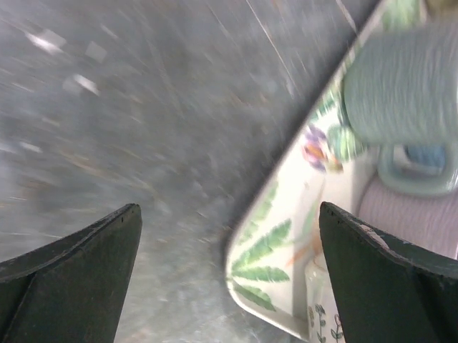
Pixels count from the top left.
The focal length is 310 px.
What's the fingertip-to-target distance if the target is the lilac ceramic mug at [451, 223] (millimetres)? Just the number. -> 193
